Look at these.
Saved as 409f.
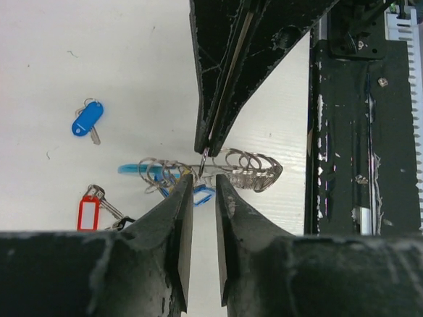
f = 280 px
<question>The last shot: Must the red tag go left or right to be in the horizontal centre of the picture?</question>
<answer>Right</answer>
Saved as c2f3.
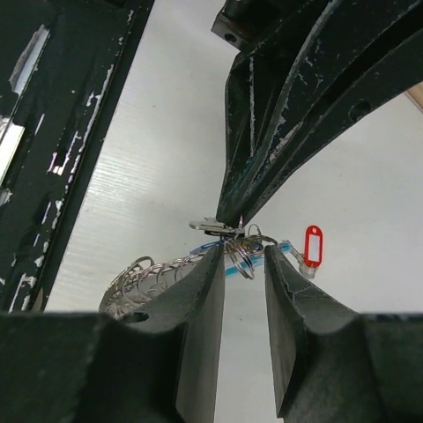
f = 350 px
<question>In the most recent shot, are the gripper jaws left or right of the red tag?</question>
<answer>Left</answer>
